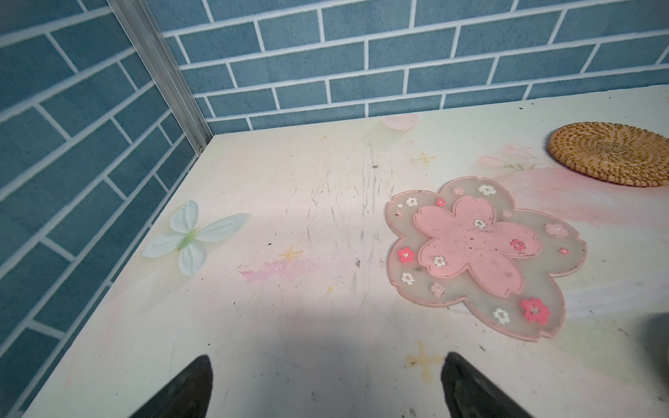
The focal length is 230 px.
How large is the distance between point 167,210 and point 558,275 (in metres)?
0.401

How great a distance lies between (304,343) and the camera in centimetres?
17.2

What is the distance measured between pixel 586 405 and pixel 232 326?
23.1 cm

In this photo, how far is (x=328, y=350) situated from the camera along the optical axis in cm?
16.7

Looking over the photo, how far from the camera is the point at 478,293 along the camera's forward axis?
0.178 m

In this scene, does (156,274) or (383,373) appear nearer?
(383,373)

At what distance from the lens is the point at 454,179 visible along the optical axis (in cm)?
25.9

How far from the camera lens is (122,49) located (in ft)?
1.075

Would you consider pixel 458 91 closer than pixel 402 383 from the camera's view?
No

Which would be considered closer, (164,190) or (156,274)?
(156,274)

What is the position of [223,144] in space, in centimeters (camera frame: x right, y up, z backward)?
(-16.8, 12.3, -38.2)

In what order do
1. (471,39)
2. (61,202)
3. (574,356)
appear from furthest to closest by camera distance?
(471,39)
(61,202)
(574,356)

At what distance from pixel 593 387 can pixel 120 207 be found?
1.590 feet

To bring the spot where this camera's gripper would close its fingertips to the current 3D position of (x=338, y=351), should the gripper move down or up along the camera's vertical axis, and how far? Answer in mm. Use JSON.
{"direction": "down", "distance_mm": 32}

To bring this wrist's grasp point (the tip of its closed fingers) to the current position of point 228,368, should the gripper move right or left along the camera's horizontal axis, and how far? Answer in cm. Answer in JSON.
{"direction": "left", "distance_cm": 7.0}

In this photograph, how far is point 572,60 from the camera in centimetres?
33.4

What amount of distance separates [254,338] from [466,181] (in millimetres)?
253

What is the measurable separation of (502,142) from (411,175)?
0.126 meters

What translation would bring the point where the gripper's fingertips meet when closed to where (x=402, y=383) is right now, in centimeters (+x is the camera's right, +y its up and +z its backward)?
(4.9, -4.2, -5.5)

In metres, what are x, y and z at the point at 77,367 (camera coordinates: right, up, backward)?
(-0.198, -0.105, -0.185)

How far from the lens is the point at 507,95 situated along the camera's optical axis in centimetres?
36.9

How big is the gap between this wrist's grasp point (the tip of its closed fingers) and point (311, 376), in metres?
0.079

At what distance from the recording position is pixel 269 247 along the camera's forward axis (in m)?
0.234

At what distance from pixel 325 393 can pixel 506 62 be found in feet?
1.481

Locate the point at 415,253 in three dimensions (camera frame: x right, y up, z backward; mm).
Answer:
(79, -23, -207)

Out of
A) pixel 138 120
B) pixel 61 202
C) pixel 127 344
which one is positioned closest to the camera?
pixel 127 344

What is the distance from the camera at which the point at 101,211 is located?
29.6cm
